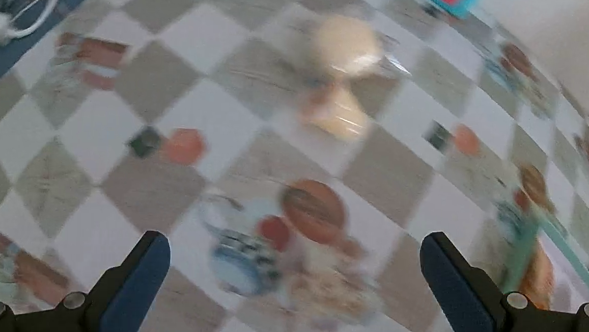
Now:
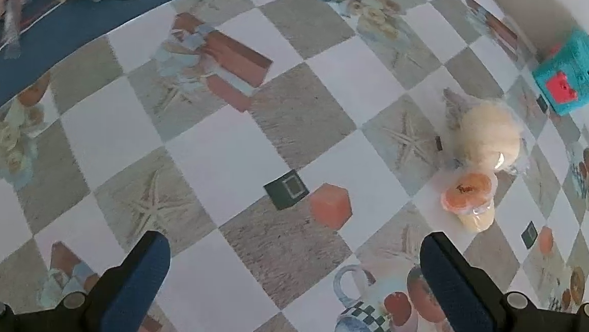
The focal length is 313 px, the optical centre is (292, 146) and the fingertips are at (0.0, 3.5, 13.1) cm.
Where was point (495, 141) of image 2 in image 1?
[338, 44]
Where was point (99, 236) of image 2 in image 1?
[21, 217]
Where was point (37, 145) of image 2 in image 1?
out of view
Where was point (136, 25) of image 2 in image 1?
[32, 53]
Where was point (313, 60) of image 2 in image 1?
[164, 34]
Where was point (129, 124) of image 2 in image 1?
[31, 127]
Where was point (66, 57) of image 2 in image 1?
out of view
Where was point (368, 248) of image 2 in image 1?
[226, 177]
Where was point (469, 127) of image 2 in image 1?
[311, 41]
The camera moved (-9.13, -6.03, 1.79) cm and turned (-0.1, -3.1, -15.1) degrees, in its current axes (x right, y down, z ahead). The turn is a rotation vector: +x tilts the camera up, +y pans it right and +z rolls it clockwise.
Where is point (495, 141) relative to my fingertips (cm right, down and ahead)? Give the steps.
Match in image 1: (338, 44)
Lens distortion: too large to triangulate
Depth by eye ≈ 20.8 cm
Right of the camera ≈ 15.9 cm
Down from the camera ≈ -0.4 cm
From the fingertips = (right, down, depth) - fingertips = (15.9, -0.4, 20.8) - (0.0, 3.5, 13.1) = (15.9, -3.9, 7.7) cm
If I closed now, would that point be between the fingertips? no
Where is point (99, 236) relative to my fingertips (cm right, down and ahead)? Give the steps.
Match in image 1: (21, 217)
Lens distortion: too large to triangulate
Depth by eye ≈ 17.1 cm
Right of the camera ≈ -12.7 cm
Down from the camera ≈ 5.9 cm
From the fingertips = (right, down, depth) - fingertips = (-12.7, 5.9, 17.1) - (0.0, 3.5, 13.1) = (-12.7, 2.4, 4.0) cm
If I closed now, would that point be between the fingertips? no
